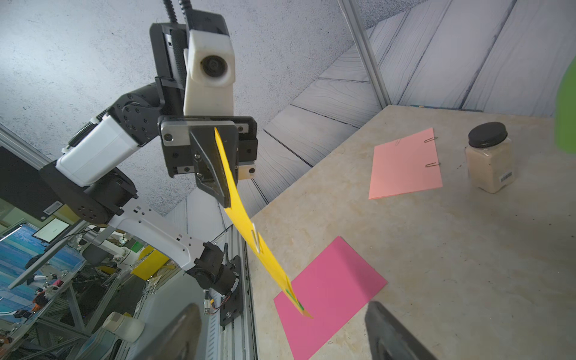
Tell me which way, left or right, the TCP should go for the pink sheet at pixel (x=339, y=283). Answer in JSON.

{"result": "right"}

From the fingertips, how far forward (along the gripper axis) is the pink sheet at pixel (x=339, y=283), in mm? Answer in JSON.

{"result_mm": 217}

